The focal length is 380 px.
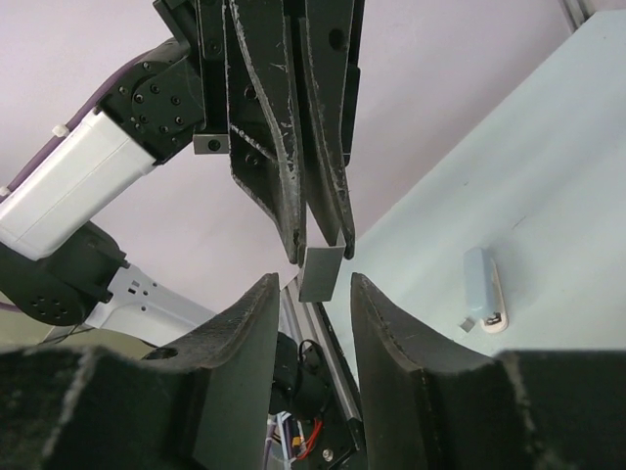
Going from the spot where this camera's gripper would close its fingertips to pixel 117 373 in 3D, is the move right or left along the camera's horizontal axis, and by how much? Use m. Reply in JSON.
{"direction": "left", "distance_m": 0.017}

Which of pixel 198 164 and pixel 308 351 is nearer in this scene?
pixel 308 351

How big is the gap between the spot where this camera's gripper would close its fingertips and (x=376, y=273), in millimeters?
526

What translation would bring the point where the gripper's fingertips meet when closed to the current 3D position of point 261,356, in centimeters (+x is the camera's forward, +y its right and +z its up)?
(-5.1, -1.3, -1.4)

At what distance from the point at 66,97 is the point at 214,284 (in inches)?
16.31

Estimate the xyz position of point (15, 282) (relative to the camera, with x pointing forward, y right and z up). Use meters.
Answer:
(0.361, -0.288, -0.042)

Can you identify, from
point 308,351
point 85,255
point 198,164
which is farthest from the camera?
point 198,164

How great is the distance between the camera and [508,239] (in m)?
0.510

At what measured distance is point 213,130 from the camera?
0.681 ft

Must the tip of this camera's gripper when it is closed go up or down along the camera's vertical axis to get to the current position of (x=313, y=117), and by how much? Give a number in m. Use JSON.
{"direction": "up", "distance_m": 0.063}

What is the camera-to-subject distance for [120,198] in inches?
26.57

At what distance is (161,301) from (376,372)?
1.289 ft

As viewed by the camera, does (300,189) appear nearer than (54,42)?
Yes

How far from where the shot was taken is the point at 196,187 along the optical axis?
69.3cm

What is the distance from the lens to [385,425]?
0.230ft

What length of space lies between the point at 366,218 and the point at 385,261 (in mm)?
143

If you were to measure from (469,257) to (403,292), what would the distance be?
12.7 centimetres

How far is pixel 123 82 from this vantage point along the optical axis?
27.0 cm

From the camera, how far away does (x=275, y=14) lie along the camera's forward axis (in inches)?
5.42

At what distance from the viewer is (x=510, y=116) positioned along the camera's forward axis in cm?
66.5

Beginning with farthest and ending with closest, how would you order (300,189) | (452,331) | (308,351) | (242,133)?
(308,351)
(452,331)
(242,133)
(300,189)

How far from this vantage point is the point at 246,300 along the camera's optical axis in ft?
0.365

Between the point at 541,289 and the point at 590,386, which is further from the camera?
the point at 541,289

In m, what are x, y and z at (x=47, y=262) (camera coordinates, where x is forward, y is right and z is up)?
(0.357, -0.255, -0.024)

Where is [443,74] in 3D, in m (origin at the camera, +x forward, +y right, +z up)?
(0.688, 0.229, 0.295)

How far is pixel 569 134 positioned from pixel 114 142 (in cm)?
58.3

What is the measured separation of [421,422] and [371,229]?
710 millimetres
